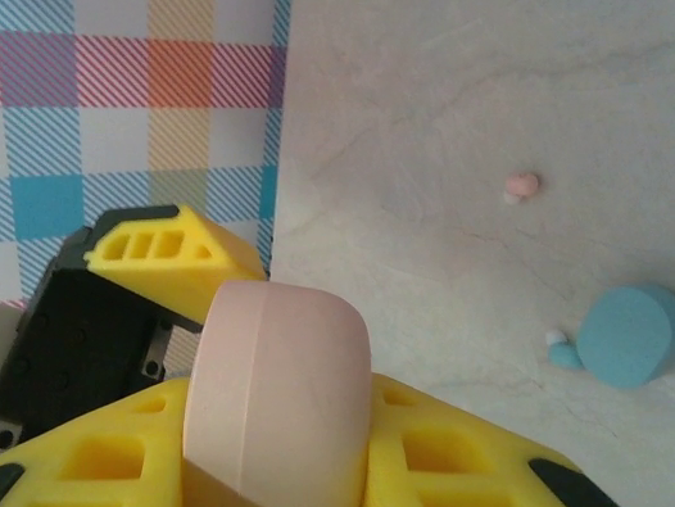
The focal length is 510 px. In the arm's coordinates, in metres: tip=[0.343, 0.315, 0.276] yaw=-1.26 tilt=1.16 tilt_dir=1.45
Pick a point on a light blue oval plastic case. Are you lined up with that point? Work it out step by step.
Light blue oval plastic case: pixel (629, 335)
Where the gripper would land if lowered vertically: right of the picture
Gap right in the picture ~ -0.073 m
Gap up in the picture ~ -0.041 m
Picture right, in the arm's axes = (cos(yaw), sin(yaw)) = (cos(-1.26), sin(-1.26)) = (0.306, -0.952)
Picture up, in the arm's axes = (-sin(yaw), cos(yaw)) = (0.952, 0.306)
Move = gap right * picture right + gap up * picture up = -0.073 * (0.306, -0.952) + (-0.041) * (0.952, 0.306) = (-0.061, 0.057) m
Goal = tip + move = (0.343, 0.315) + (-0.061, 0.057) = (0.282, 0.372) m
Distance to move = sqrt((-0.061)**2 + 0.057**2) = 0.083 m
Lined up (within 0.02 m)? 0.083 >= 0.02, so no
